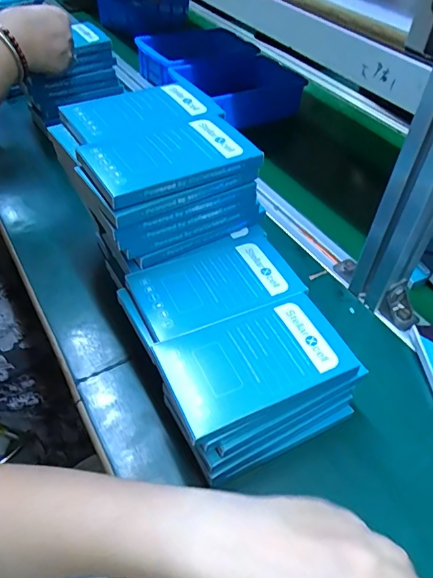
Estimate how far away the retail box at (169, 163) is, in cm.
36.7
